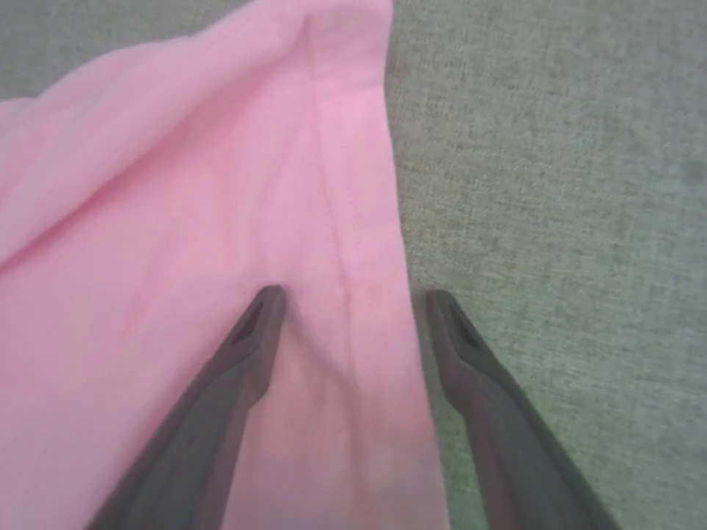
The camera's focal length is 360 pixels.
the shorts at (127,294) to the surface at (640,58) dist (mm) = 162
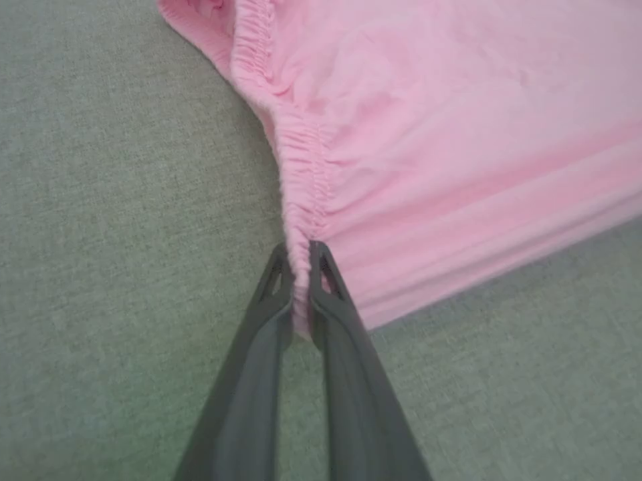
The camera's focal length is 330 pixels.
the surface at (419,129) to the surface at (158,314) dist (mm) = 136
